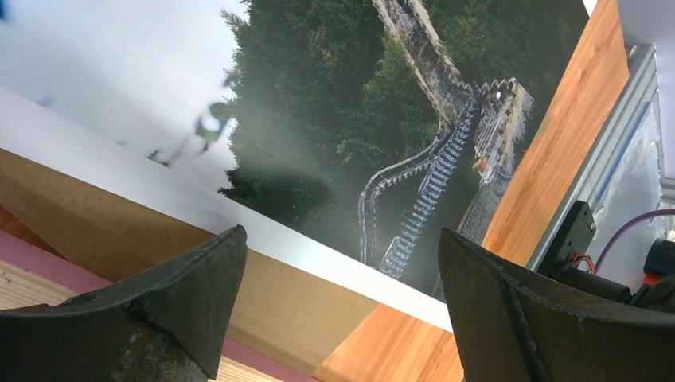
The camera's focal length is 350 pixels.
Robot, how far forward along the tool axis is the brown backing board located at (596, 73) from your fingertips in millimetres? Just the number.
=> 219
What lateral offset do the fingertips have to make up to be aligned with the brown backing board located at (596, 73) in millimetres? Just the number. Count left as positive.
=> -246
